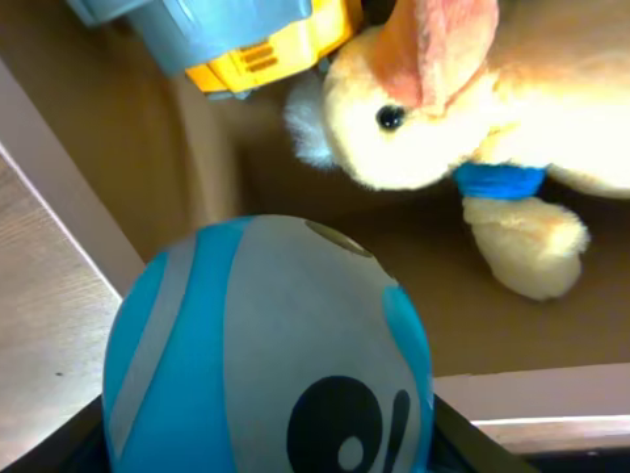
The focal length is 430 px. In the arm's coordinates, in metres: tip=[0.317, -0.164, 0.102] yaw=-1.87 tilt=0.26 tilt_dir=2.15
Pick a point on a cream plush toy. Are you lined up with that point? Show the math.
Cream plush toy: at (550, 96)
Where the gripper would land: (314, 164)
Error right in the image ≈ 0.060 m
Error up in the image ≈ 0.050 m
Image right, in the arm's axes = (cos(yaw), sin(yaw)) = (cos(-1.87), sin(-1.87)) = (-0.295, -0.956)
Image up, in the arm's axes = (-sin(yaw), cos(yaw)) = (0.956, -0.295)
Move = error right × image right + error up × image up = 0.060 × (-0.295, -0.956) + 0.050 × (0.956, -0.295) = (0.030, -0.072) m
New position = tip + move = (0.317, -0.164) + (0.030, -0.072) = (0.347, -0.236) m
Distance to move = √(0.030² + (-0.072)²) = 0.078 m
Lined up (within 0.02 m)? 0.078 ≥ 0.02, so no
